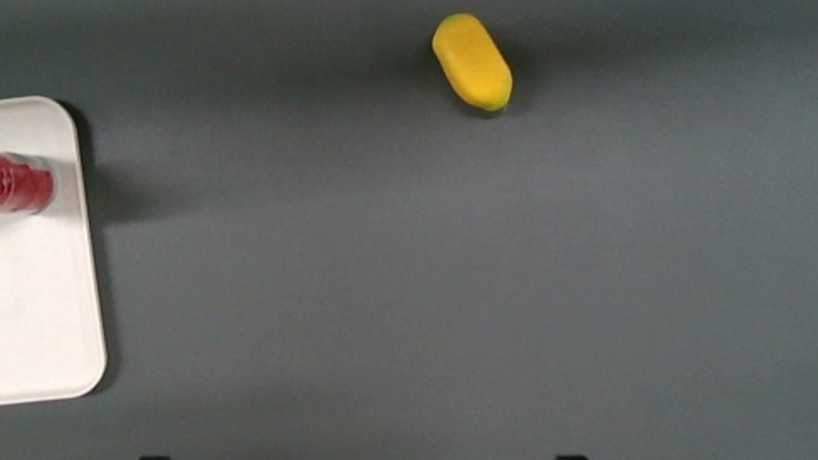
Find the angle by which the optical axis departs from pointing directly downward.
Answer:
About 2°
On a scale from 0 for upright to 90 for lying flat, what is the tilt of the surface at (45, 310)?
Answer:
About 90°
